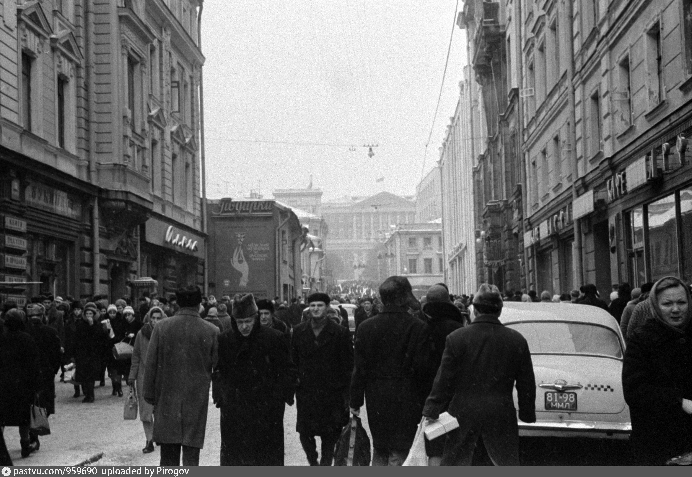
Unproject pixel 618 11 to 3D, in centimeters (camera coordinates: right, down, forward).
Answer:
(594, -494, 2003)

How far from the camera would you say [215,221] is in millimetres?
48469

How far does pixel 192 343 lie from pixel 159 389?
1.48 feet

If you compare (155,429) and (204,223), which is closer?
(155,429)

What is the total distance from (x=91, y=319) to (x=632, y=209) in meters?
11.6

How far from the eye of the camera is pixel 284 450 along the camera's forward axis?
9328mm

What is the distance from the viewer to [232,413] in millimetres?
7512

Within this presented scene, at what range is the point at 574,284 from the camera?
25766mm

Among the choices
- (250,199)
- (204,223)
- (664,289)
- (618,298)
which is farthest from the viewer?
(250,199)

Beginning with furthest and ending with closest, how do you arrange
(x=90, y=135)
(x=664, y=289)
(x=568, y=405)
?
(x=90, y=135), (x=568, y=405), (x=664, y=289)

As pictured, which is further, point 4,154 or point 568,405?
point 4,154

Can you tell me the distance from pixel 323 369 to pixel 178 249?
27550 mm

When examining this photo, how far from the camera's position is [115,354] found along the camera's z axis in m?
13.3

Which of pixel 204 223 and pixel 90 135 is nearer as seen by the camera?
pixel 90 135

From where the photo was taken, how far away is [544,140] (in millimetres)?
30406

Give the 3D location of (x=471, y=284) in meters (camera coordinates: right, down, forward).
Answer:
(8.38, 3.06, 61.25)

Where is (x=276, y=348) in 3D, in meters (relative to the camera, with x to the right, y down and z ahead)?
(-0.58, 0.92, 7.67)

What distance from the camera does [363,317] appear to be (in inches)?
966

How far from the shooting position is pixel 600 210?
74.1 ft

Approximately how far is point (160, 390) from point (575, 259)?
62.9 ft

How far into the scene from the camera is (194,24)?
40.8 metres

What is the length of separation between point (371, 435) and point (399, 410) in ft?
5.92

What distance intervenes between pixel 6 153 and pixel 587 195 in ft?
44.8
